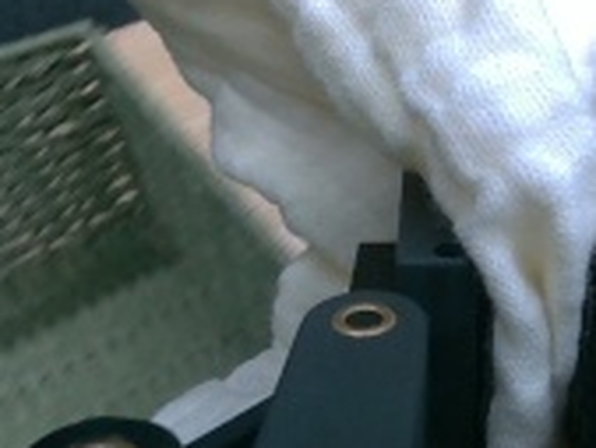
The point at x=65, y=301 is it farther from camera than the point at x=206, y=227? Reply YES or NO. -> YES
Give me the range from the camera to the point at x=400, y=382. In millimetres, please. -> 67 millimetres
Give me the range from the camera to the point at x=93, y=262. In millimetres, please. -> 392 millimetres
What distance is the point at x=146, y=301 from the camera at (millimetres)? -> 377 millimetres
Depth to the point at x=234, y=350, please. In millimetres, please. -> 358 millimetres
How far from the camera would you say the point at x=135, y=403 is (millimetres)? -> 345 millimetres
Measure the point at x=135, y=403 to the point at x=234, y=350, straight line. In millimetres, please. -> 46 millimetres
